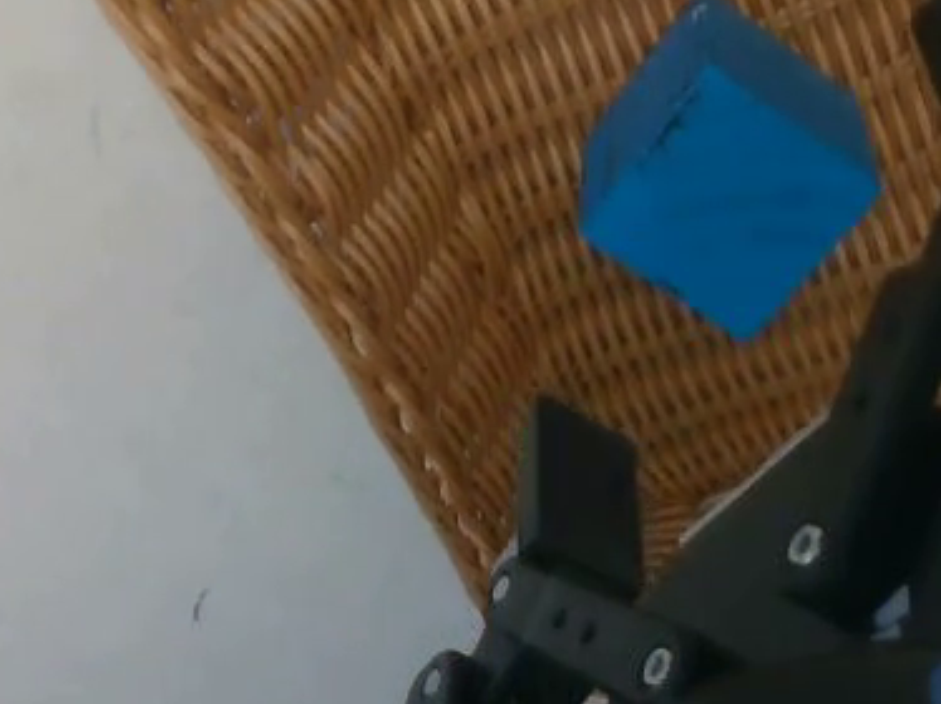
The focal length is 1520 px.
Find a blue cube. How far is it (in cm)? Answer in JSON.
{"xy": [728, 159], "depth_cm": 33.3}
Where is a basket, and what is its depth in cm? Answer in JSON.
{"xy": [393, 149], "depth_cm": 38.7}
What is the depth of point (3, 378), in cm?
46.7
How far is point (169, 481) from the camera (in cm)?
48.7
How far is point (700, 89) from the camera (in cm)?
32.4
